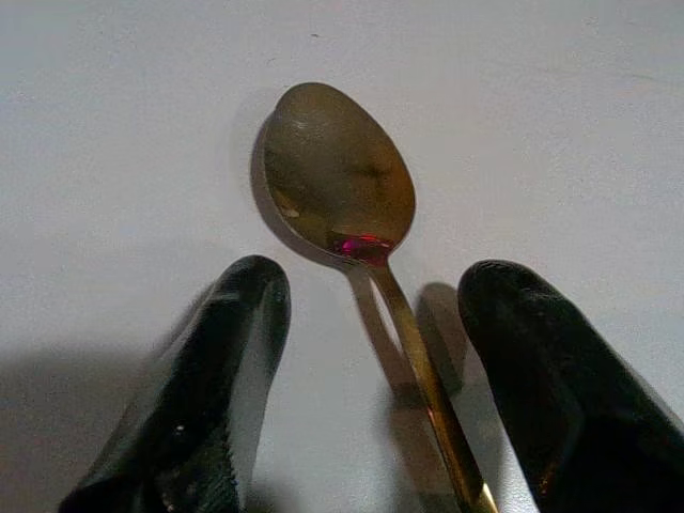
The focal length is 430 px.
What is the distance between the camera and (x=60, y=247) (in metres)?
0.10

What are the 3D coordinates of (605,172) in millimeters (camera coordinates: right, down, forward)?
(86, -26, 139)

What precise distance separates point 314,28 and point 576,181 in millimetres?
108

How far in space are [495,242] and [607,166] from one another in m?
0.06

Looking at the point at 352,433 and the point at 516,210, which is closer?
the point at 352,433

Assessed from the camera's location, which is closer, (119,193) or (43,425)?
(43,425)

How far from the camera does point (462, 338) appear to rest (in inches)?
4.28

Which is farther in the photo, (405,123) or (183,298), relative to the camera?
(405,123)

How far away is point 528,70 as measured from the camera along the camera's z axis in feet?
0.55

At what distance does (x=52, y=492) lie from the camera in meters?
0.08

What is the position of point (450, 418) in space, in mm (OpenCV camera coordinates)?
(23, 34, 89)

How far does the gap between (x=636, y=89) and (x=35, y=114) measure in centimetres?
21.0

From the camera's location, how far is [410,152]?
132 millimetres

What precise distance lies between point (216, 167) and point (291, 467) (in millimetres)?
79

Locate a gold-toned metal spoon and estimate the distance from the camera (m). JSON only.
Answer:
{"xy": [342, 177], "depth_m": 0.119}

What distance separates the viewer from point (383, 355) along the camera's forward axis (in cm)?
10.4

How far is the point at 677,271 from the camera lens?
121mm

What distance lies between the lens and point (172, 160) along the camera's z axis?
4.69 inches
